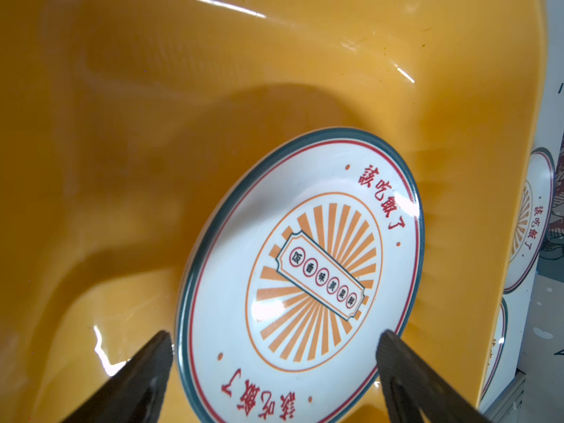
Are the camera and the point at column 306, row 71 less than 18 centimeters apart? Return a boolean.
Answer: True
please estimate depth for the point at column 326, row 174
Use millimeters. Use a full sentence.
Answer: From where the picture was taken, the point at column 326, row 174 is about 134 millimeters away.
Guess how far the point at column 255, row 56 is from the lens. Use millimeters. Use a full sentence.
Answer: The camera sees the point at column 255, row 56 at a depth of 118 millimeters.
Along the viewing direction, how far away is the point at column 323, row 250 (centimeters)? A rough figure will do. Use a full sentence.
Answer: From the lens, the point at column 323, row 250 is about 15 centimeters away.
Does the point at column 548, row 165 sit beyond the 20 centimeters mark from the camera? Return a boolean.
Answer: True
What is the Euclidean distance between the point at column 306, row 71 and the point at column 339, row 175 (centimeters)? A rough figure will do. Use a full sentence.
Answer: Between the point at column 306, row 71 and the point at column 339, row 175, the distance is 6 centimeters.
